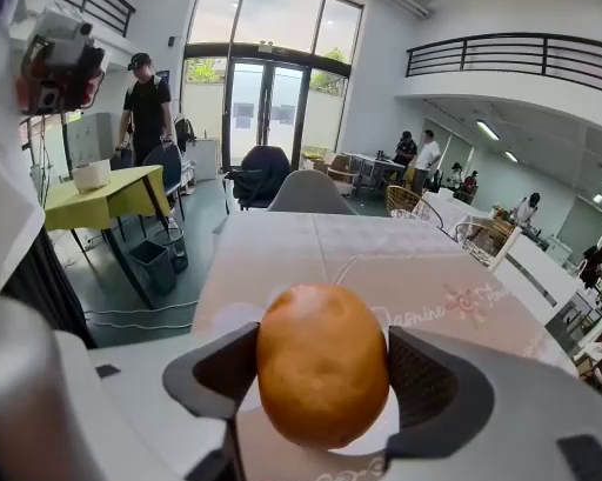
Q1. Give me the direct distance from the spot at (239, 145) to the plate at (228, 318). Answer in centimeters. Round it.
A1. 421 centimeters

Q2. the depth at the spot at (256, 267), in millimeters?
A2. 304 millimeters

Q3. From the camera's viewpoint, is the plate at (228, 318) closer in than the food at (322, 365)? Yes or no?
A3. no

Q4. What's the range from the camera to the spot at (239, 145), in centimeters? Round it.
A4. 359 centimeters

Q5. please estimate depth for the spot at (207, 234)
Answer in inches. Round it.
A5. 70 inches

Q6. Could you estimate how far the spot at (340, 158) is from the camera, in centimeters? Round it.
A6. 333 centimeters

